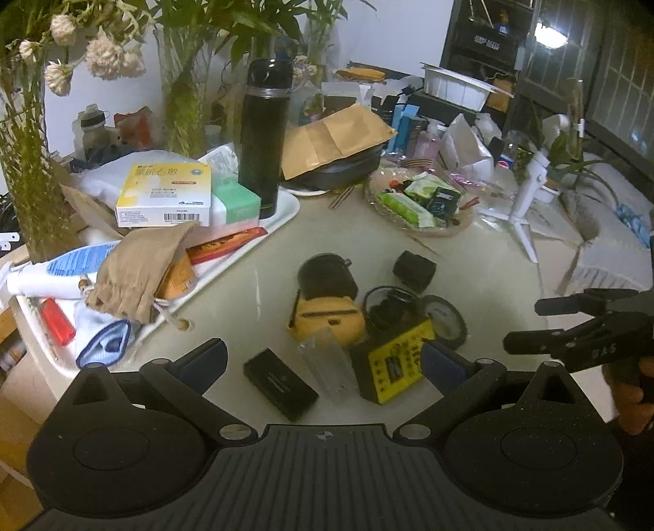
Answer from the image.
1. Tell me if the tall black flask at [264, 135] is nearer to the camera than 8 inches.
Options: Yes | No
No
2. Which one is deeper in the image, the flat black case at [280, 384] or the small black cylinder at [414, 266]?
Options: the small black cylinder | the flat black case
the small black cylinder
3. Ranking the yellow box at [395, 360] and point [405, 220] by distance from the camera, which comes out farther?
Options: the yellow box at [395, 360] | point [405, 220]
point [405, 220]
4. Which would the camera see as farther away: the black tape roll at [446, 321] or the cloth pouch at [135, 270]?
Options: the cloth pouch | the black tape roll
the black tape roll
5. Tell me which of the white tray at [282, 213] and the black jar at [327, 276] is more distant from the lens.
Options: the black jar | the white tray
the white tray
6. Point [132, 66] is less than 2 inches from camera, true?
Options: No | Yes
No
